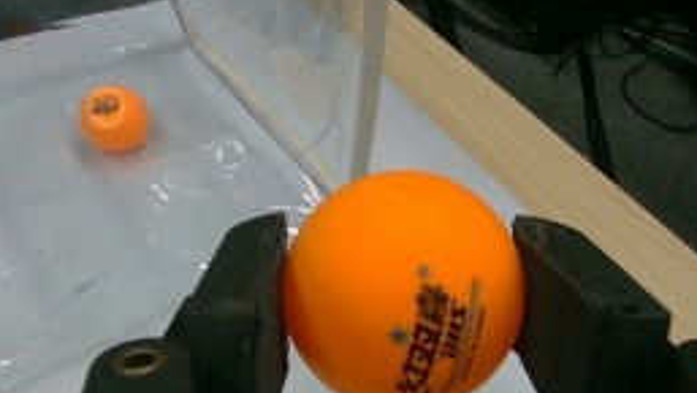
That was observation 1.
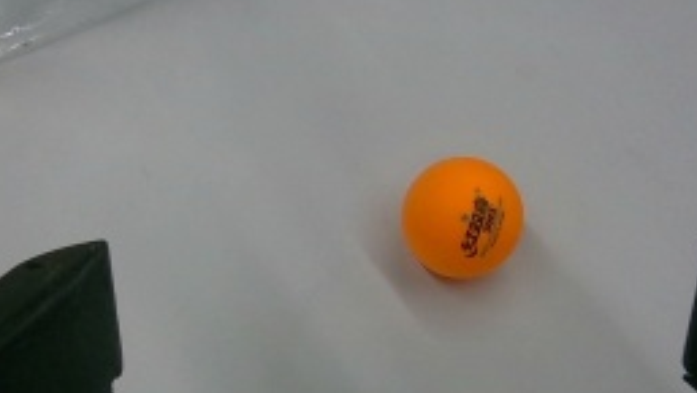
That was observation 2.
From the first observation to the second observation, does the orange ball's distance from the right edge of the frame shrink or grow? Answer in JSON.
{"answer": "shrink"}

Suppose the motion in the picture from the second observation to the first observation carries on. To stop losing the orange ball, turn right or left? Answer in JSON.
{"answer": "left"}

